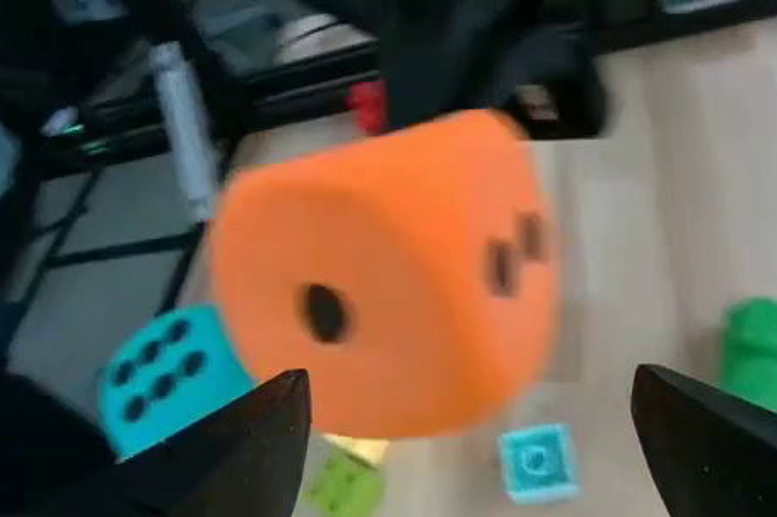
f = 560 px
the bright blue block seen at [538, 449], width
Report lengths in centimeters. 3
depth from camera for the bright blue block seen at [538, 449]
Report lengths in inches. 11
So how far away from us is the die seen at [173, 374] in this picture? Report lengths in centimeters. 30
